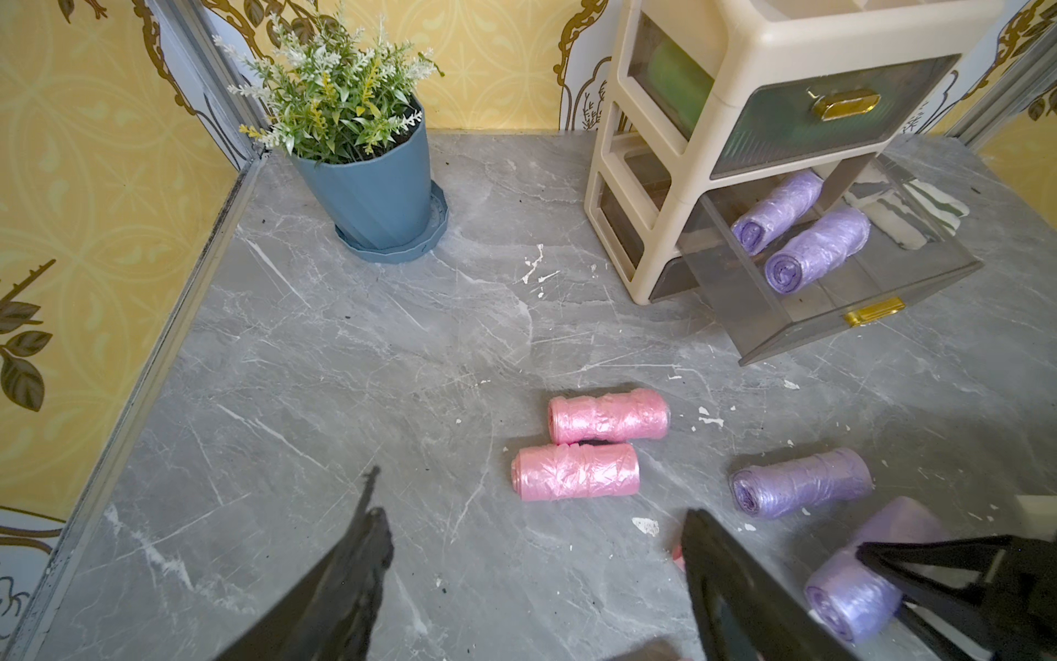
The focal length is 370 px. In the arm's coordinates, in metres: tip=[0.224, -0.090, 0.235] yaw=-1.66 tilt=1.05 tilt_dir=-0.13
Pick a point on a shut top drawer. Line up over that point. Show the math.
Shut top drawer: at (681, 81)
Spot straight below the gripper: (511, 564)
Error right in the image ≈ 0.115 m
Error up in the image ≈ 0.284 m
Image right, in the arm's axes = (cos(yaw), sin(yaw)) = (cos(-1.66), sin(-1.66)) = (-0.089, -0.996)
Image up, in the arm's axes = (-sin(yaw), cos(yaw)) = (0.996, -0.089)
Move = error right × image right + error up × image up = 0.115 × (-0.089, -0.996) + 0.284 × (0.996, -0.089) = (0.273, -0.140) m
Target = tip + move = (0.224, -0.090) + (0.273, -0.140) = (0.497, -0.230) m
Distance to move = √(0.273² + (-0.140)²) = 0.307 m
Lined up to begin with (within 0.02 m)? 0.307 ≥ 0.02, so no
